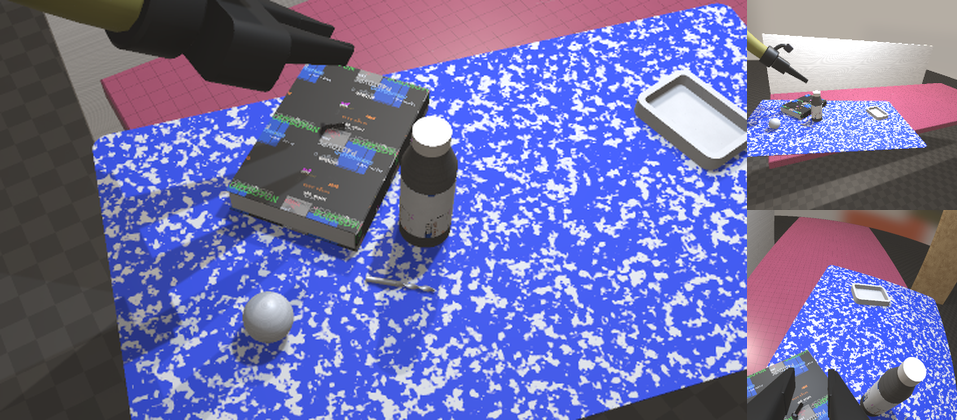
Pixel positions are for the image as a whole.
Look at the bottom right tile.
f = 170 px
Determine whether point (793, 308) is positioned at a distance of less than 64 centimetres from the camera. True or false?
true
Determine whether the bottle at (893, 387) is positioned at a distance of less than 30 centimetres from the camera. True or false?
true
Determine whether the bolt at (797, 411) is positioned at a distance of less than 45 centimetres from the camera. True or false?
true
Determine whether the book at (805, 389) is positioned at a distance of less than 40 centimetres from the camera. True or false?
true
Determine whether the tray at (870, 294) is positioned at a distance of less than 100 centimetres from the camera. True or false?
true
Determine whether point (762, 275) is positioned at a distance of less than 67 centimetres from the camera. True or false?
true
